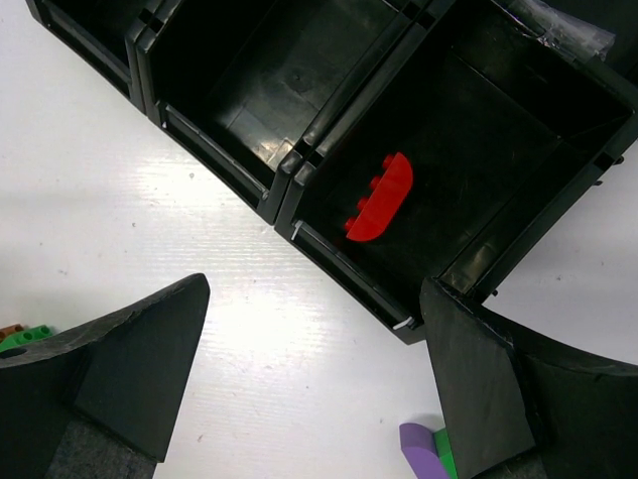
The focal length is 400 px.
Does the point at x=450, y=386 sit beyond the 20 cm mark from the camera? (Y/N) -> N
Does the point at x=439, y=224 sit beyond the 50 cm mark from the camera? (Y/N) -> N
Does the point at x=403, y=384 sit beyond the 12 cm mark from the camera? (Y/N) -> Y
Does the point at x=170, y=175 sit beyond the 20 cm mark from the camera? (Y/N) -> Y
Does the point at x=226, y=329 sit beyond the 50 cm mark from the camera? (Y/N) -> N
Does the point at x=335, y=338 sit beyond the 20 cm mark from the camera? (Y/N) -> Y
